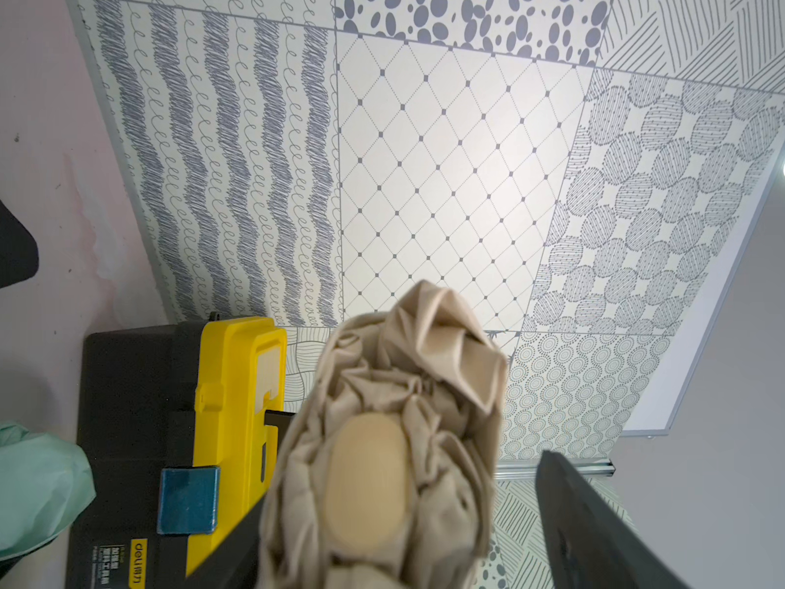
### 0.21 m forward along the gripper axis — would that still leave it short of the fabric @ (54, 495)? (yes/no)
No.

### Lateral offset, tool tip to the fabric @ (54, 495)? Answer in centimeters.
29.3 cm left.

